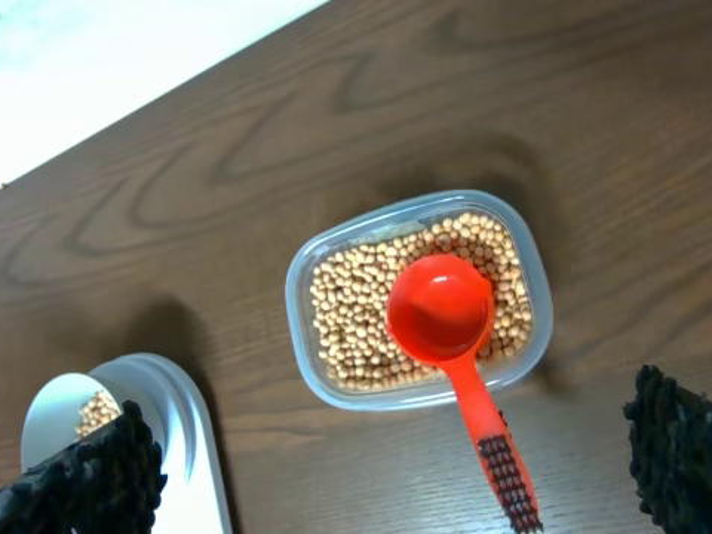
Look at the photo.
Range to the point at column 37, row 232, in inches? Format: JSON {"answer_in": 21}
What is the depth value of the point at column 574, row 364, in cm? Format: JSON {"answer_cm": 31}
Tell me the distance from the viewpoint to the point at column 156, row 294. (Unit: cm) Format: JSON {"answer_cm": 47}
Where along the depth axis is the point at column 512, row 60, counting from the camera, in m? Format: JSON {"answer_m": 0.35}
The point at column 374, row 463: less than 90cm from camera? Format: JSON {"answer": true}
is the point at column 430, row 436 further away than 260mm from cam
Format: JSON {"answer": true}
